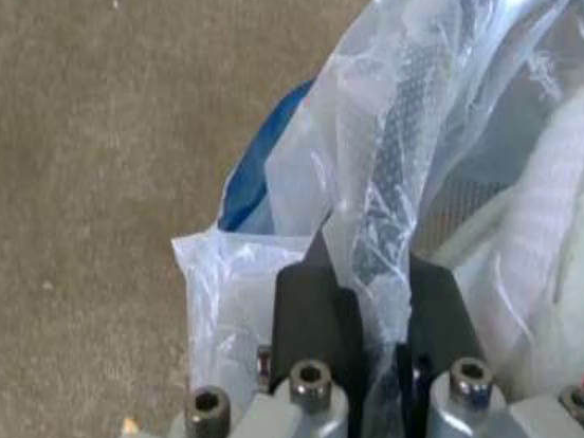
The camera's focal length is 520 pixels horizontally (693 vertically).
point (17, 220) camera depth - 0.423 metres
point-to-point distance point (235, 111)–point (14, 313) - 0.255 metres
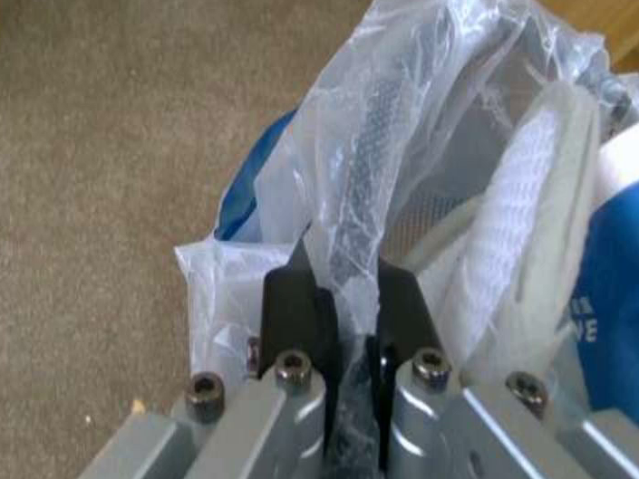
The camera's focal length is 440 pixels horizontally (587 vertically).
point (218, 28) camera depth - 0.581 metres
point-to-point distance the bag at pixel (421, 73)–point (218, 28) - 0.499 metres
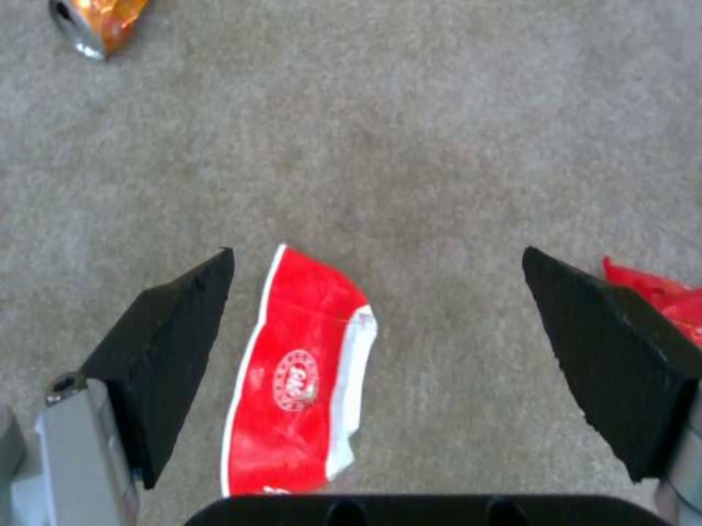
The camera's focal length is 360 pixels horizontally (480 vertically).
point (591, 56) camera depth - 0.454 metres
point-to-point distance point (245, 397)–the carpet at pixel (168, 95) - 0.261 metres
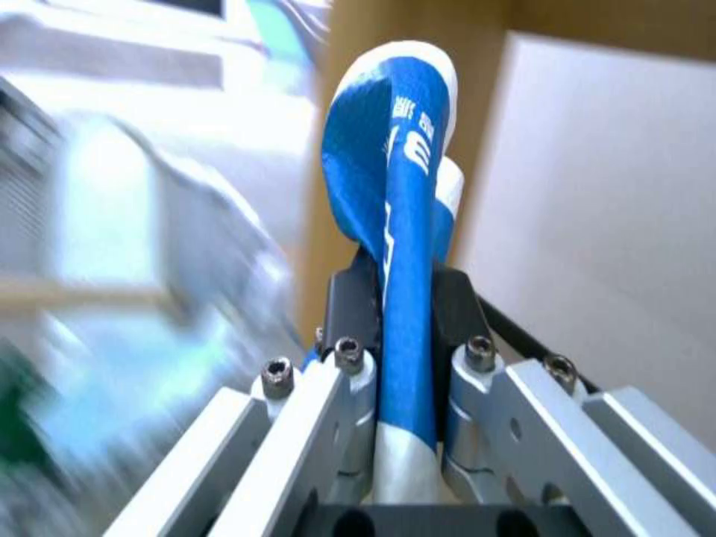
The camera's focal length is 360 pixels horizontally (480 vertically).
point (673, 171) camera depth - 0.693 metres
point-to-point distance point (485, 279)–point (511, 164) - 0.253 metres
